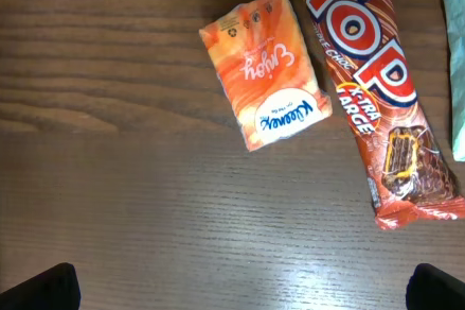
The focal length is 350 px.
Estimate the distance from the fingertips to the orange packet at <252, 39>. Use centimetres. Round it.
13
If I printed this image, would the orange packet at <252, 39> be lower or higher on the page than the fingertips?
higher
